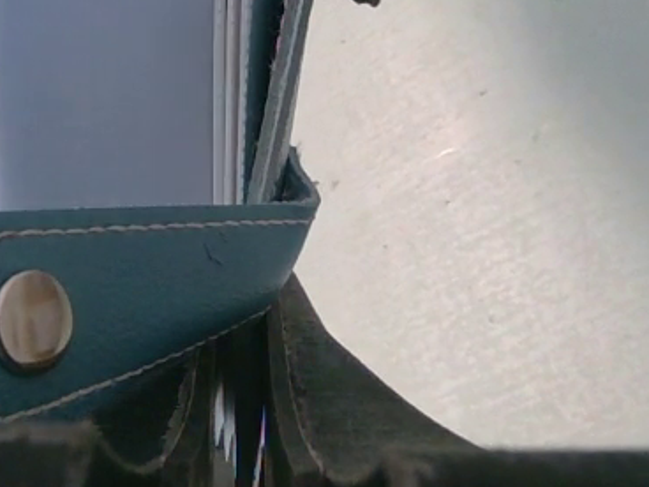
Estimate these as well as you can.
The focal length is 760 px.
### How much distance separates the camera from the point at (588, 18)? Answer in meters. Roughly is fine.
0.26 meters

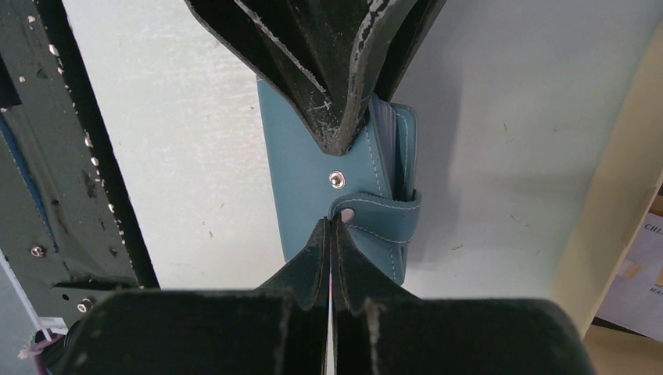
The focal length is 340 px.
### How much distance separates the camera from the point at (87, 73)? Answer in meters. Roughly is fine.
0.19 meters

